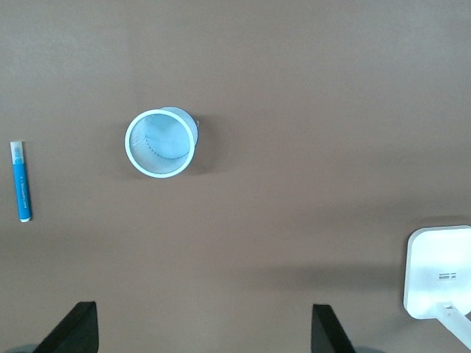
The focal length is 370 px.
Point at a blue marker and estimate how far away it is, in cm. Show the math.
Pixel: (24, 209)
Edges: (15, 141), (26, 221)
Span in the image = √((26 - 15)² + (221 - 141)²) = 81 px
True span ≈ 13.1 cm
Depth = focal length × true span / span in the image = 370 × 13.1 / 81 = 59.8 cm
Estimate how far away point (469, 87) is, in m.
0.547
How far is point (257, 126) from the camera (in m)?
0.563
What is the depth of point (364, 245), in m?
0.614
